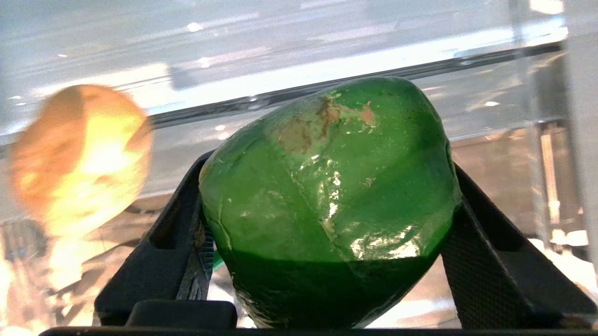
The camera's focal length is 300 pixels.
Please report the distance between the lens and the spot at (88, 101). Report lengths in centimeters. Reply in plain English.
The depth is 17.4 cm.
